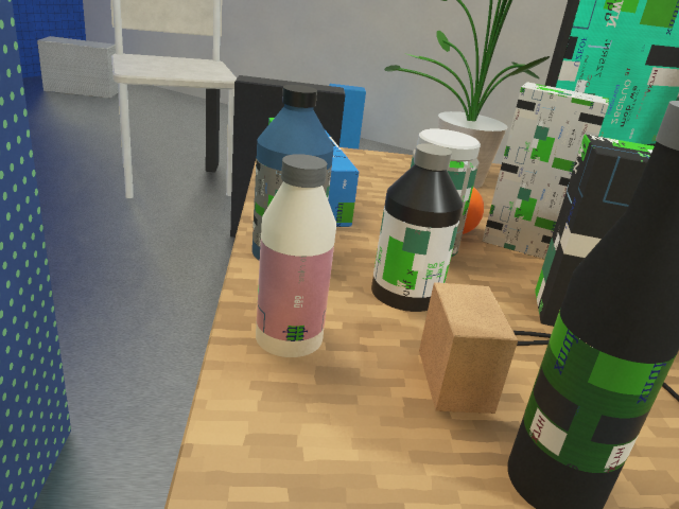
For this photo, is the box at (466, 348) or the bottle at (622, 321) closer to the camera?
The bottle

Work out how far pixel (264, 257) is from the camera's viewpoint. No need to be exact.
40 centimetres

How far is pixel (320, 276) from where the picture was taken? No need to be exact.
40 centimetres

Length of the straight line joining pixel (320, 276) and the bottle at (622, 321)? No need to be exact.
20 centimetres

